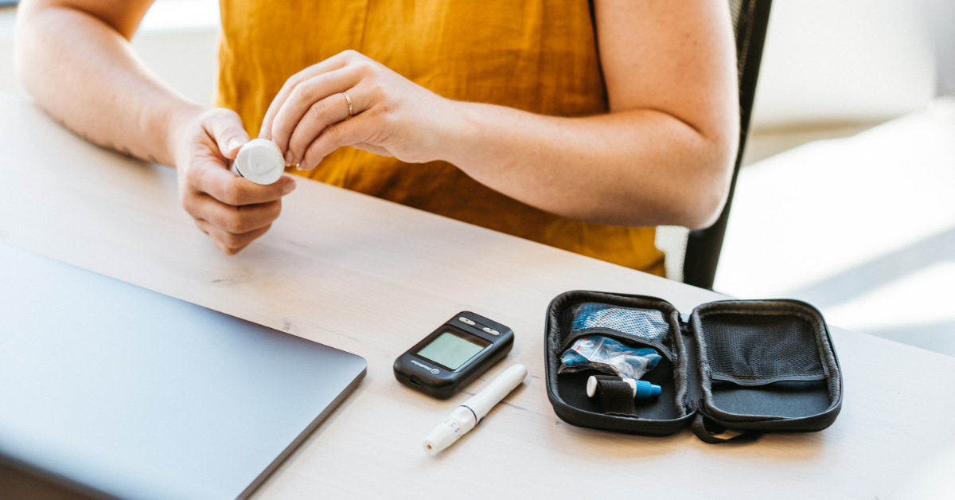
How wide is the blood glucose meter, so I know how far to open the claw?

4.8 cm

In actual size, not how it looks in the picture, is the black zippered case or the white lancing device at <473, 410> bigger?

The black zippered case

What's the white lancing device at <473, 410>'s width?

1.7 cm

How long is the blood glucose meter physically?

9.2 cm

